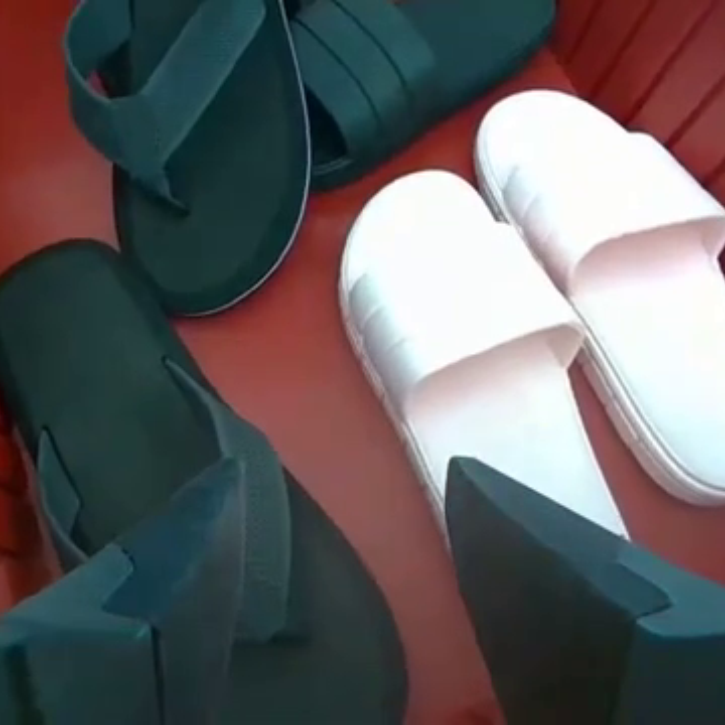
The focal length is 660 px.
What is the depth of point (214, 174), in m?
0.35
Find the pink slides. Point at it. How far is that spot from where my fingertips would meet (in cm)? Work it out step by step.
Where the fingertips would meet: pixel (356, 477), depth: about 10.9 cm
Pink slides: pixel (462, 331), depth: about 29.8 cm
Forward = object depth - fingertip depth = 29.8 - 10.9 = 18.9 cm
Right of the fingertips: about 6.6 cm
Down from the fingertips: about -3.4 cm
Distance = sqrt(forward^2 + right^2 + down^2) = sqrt(18.9^2 + 6.6^2 + (-3.4)^2) = 20.3 cm
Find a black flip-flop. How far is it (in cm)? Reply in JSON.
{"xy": [158, 464], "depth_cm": 30.0}
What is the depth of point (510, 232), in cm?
33.6
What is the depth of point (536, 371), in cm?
31.8
